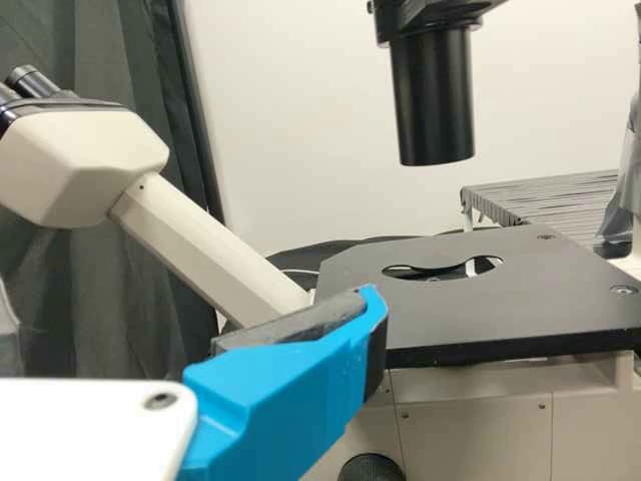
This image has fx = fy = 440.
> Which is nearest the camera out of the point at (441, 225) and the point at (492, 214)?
The nearer one is the point at (492, 214).
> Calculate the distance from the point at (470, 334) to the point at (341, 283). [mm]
Straight line: 116 mm.
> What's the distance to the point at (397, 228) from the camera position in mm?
Around 1186 mm.
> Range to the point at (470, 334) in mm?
Its depth is about 233 mm.
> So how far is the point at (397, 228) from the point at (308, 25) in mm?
About 566 mm apart.
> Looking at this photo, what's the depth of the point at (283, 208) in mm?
Maybe 1225 mm.
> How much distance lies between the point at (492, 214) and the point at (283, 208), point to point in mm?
That's roughly 693 mm.
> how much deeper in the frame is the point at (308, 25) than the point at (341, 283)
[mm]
The point at (308, 25) is farther by 776 mm.
